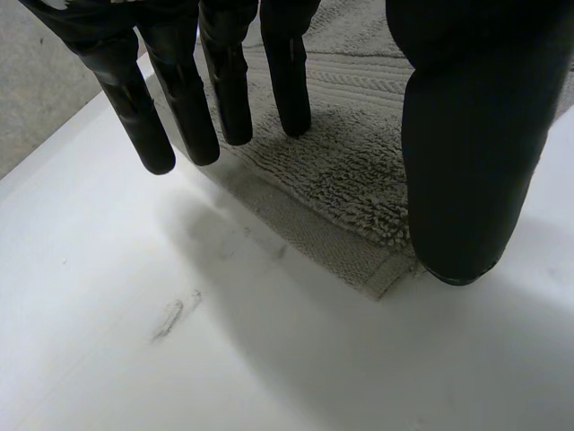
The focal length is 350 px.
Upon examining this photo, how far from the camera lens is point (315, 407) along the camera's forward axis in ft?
0.31

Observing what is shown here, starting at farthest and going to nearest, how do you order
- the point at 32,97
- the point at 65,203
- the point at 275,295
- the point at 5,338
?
the point at 32,97
the point at 65,203
the point at 5,338
the point at 275,295

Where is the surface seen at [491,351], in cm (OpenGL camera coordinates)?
(4.9, -3.2, -8.5)

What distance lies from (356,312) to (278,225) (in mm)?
53

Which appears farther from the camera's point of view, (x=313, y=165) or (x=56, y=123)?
(x=56, y=123)

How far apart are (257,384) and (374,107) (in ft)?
0.43

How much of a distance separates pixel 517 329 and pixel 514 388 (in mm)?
14

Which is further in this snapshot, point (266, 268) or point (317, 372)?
point (266, 268)

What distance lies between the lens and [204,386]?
116 millimetres

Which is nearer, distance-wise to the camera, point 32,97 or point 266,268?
point 266,268

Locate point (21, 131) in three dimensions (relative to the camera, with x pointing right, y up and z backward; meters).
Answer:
(-0.419, 0.136, -0.547)

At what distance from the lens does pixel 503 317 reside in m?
0.09

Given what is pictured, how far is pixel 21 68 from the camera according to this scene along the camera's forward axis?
0.52m

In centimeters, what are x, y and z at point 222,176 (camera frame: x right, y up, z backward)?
(-3.5, 2.3, -18.9)

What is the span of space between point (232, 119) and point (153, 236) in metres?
0.08

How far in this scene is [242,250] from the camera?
14.7 centimetres

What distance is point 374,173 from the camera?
0.14 metres

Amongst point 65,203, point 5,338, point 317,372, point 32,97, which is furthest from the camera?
point 32,97

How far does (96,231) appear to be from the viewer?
9.01 inches

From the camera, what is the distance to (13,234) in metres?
0.32

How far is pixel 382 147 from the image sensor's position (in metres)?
0.15

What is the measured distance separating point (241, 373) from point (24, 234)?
288 millimetres
